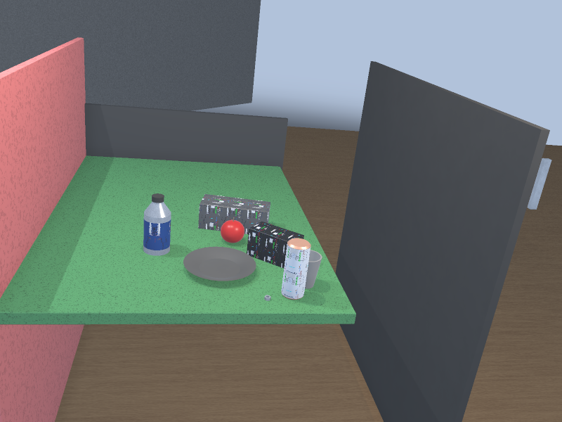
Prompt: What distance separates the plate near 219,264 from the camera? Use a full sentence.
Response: In camera coordinates, the plate near 219,264 has a depth of 1.32 meters.

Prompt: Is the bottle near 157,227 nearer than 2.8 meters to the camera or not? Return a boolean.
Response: True

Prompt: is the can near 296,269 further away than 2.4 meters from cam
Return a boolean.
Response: False

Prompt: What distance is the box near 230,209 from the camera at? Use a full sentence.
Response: In this image, the depth of the box near 230,209 is roughly 1.48 meters.

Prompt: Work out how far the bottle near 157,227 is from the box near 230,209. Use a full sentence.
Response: The 3D distance between the bottle near 157,227 and the box near 230,209 comes to 0.25 meters.

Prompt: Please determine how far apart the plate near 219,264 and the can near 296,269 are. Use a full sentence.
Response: The can near 296,269 lies at a distance from the plate near 219,264 of about 0.24 meters.

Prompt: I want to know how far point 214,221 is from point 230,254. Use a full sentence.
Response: The Euclidean distance from point 214,221 to point 230,254 measures 0.18 meters.

